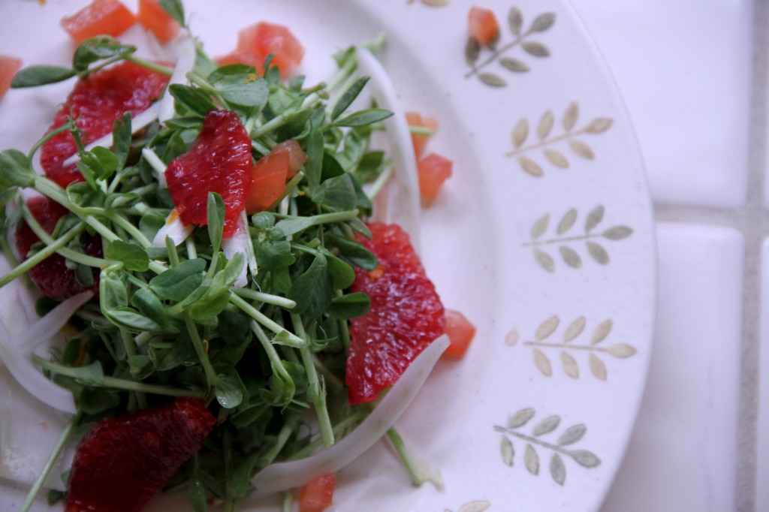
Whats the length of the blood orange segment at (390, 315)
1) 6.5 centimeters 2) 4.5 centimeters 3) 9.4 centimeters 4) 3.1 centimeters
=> 2)
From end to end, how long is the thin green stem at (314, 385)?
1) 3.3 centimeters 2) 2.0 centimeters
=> 1)
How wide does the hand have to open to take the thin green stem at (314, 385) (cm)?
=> 0.3 centimeters
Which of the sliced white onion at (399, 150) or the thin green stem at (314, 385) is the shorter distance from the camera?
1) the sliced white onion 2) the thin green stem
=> 2)
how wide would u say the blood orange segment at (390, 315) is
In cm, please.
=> 2.4 centimeters
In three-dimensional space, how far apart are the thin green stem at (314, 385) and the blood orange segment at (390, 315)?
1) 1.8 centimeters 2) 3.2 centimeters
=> 2)
